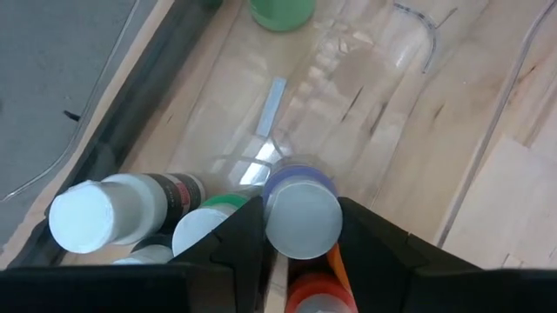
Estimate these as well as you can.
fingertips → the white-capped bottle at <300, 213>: 0.017 m
